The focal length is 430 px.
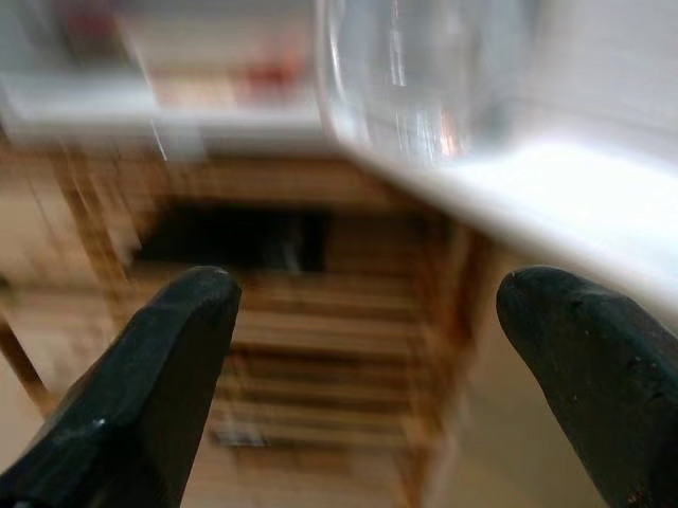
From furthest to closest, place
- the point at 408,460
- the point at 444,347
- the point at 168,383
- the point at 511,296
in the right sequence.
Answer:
the point at 408,460 → the point at 444,347 → the point at 511,296 → the point at 168,383

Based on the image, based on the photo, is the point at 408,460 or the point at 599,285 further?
the point at 408,460

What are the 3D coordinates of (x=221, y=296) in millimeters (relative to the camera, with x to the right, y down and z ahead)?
(-25, 10, 91)

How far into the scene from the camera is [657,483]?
62mm

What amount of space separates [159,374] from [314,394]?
792 mm

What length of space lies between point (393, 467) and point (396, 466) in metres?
0.020

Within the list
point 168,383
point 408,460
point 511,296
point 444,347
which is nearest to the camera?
point 168,383

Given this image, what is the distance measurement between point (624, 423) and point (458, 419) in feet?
1.886

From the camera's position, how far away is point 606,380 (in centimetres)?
6.8

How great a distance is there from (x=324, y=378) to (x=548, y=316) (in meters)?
0.745

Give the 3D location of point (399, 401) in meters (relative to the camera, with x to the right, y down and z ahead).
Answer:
(0.106, 0.272, 0.757)

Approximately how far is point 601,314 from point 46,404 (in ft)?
2.791

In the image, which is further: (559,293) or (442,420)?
(442,420)

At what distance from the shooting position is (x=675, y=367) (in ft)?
0.194

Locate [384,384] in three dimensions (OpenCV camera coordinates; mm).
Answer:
(76, 239, 747)

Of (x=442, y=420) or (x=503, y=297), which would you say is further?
(x=442, y=420)

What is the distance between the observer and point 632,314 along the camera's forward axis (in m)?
0.069

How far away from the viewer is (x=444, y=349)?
56.8cm

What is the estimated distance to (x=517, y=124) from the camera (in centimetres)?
23.7

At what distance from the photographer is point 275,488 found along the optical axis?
0.874 meters

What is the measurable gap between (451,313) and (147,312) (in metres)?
0.501

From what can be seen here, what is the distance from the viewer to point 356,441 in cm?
82.4

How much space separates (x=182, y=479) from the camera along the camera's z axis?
7.2 centimetres
